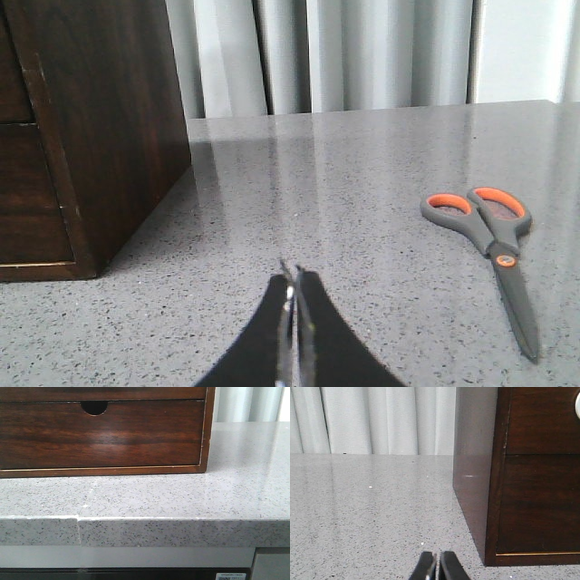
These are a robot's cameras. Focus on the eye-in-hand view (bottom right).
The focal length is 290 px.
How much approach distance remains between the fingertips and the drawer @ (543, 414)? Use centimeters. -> 15.7 cm.
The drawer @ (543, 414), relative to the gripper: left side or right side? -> Right.
